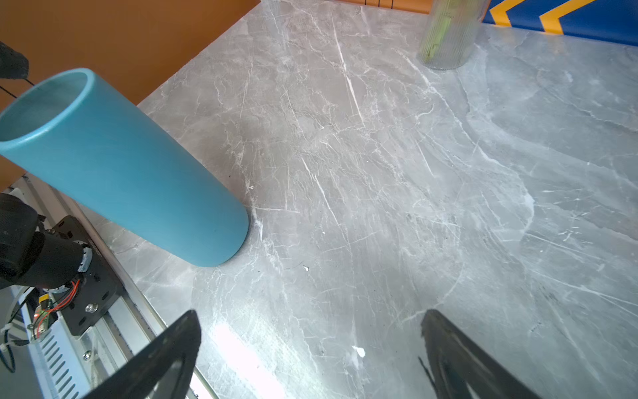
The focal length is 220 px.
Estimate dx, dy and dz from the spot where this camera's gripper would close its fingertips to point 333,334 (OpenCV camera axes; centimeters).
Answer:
(2.6, 9.6, 15.1)

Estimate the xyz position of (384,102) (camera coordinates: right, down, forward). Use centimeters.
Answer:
(12.7, -14.7, 39.0)

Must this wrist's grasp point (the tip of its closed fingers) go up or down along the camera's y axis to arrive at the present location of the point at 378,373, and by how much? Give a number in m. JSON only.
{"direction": "down", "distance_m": 0.119}

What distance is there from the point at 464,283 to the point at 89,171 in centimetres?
34.7

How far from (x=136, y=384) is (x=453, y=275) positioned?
28.3 cm

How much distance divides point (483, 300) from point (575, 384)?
0.266ft

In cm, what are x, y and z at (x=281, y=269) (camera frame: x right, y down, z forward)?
(-3.8, 9.2, 28.8)

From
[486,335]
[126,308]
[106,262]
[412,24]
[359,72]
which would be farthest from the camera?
[412,24]

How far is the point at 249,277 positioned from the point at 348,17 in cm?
58.0

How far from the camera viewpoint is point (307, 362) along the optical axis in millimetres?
238

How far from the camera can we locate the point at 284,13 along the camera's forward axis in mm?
598

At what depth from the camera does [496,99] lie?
0.351m

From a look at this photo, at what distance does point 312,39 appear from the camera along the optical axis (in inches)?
20.42

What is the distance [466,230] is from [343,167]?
0.575ft

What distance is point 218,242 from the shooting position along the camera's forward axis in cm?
26.7

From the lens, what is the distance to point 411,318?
0.784 ft

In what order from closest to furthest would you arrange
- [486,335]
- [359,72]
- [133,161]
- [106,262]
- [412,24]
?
[133,161] < [486,335] < [106,262] < [359,72] < [412,24]

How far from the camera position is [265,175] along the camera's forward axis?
0.362m

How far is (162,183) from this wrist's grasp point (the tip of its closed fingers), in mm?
168

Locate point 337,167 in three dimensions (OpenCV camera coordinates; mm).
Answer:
(40, -37, 345)

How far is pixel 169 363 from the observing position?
0.076m

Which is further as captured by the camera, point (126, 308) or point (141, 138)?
point (126, 308)

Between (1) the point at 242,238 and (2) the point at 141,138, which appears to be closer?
(2) the point at 141,138

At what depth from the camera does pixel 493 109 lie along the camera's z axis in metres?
0.343

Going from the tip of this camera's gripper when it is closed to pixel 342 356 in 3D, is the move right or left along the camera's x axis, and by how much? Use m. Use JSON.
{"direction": "right", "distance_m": 0.033}

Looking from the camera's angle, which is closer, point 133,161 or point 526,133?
point 133,161

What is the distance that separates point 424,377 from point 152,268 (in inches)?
14.12
